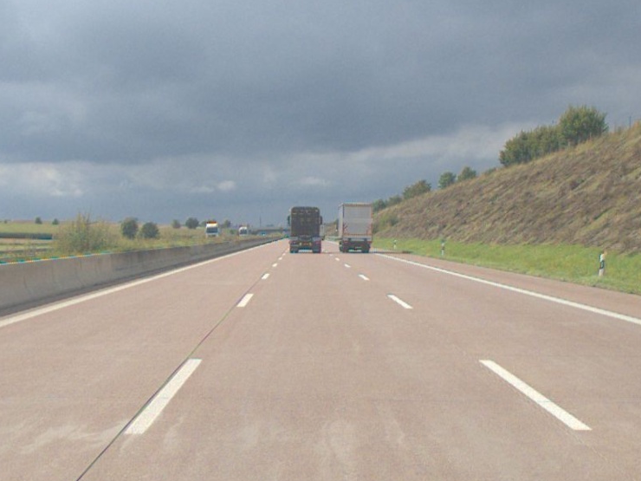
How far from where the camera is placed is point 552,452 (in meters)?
9.90

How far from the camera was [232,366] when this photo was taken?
15.9 metres

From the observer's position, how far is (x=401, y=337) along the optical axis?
2029cm

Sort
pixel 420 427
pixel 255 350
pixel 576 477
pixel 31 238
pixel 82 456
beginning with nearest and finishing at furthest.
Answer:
pixel 576 477 < pixel 82 456 < pixel 420 427 < pixel 255 350 < pixel 31 238

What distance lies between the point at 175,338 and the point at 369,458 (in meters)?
10.5

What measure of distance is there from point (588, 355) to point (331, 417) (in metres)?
6.84

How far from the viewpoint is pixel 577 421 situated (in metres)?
11.5

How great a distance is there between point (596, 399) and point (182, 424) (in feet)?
13.5

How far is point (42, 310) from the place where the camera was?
86.9 ft

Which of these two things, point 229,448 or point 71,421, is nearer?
point 229,448

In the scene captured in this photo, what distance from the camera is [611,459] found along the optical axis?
9.62 metres

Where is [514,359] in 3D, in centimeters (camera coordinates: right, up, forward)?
(240, -139, 1726)

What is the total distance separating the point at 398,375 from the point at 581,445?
198 inches

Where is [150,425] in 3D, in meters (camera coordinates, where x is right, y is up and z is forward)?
(-1.36, -1.40, 11.15)

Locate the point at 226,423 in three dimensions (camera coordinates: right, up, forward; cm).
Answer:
(-75, -140, 1123)

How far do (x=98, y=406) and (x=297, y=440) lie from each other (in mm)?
2597

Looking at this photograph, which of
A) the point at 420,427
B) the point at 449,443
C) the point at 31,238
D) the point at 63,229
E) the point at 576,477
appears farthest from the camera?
the point at 63,229

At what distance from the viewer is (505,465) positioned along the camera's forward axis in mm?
9315

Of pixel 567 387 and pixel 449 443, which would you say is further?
pixel 567 387

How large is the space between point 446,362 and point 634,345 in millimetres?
3986

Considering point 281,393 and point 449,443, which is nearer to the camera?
point 449,443

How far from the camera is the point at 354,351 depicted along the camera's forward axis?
711 inches

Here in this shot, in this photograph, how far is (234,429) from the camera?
10.8m
